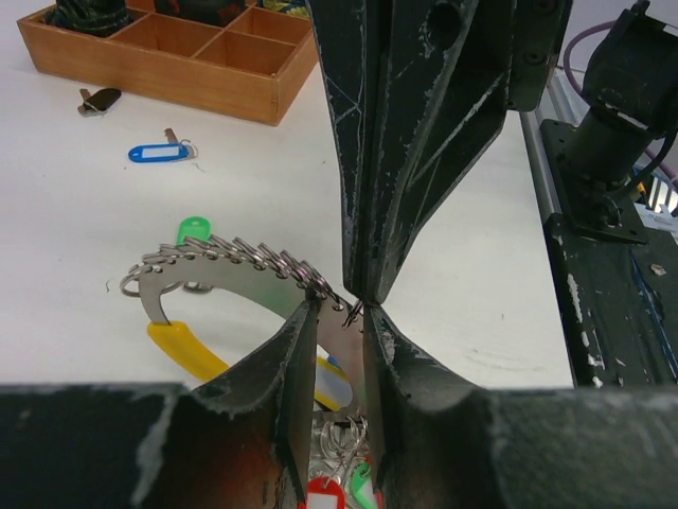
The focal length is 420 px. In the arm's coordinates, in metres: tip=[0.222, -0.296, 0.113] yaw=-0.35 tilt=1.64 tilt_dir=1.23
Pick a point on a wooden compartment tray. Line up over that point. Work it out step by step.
Wooden compartment tray: pixel (267, 42)
Where the gripper would land: (338, 307)
Offset right in the picture ~ -0.075 m
Offset up in the picture ~ 0.383 m
Picture right, in the arm's axes = (cos(yaw), sin(yaw)) = (cos(-0.35), sin(-0.35)) = (0.939, -0.343)
Picture up, in the arm's axes = (-sin(yaw), cos(yaw)) = (0.343, 0.939)
Move = offset right * picture right + offset up * picture up = -0.075 * (0.939, -0.343) + 0.383 * (0.343, 0.939) = (0.061, 0.385) m
New position = tip + move = (0.222, -0.296) + (0.061, 0.385) = (0.283, 0.089) m
Length of the move = sqrt(0.061**2 + 0.385**2) = 0.390 m
Already lined up (within 0.02 m)? 0.390 >= 0.02, so no
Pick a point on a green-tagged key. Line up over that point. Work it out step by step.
Green-tagged key: pixel (196, 227)
Where the gripper would land: (338, 307)
Offset right in the picture ~ -0.098 m
Offset up in the picture ~ 0.138 m
Picture right, in the arm's axes = (cos(yaw), sin(yaw)) = (cos(-0.35), sin(-0.35)) = (0.939, -0.343)
Picture up, in the arm's axes = (-sin(yaw), cos(yaw)) = (0.343, 0.939)
Move = offset right * picture right + offset up * picture up = -0.098 * (0.939, -0.343) + 0.138 * (0.343, 0.939) = (-0.045, 0.163) m
New position = tip + move = (0.222, -0.296) + (-0.045, 0.163) = (0.177, -0.133) m
Length of the move = sqrt((-0.045)**2 + 0.163**2) = 0.169 m
Already lined up (within 0.02 m)? 0.169 >= 0.02, so no
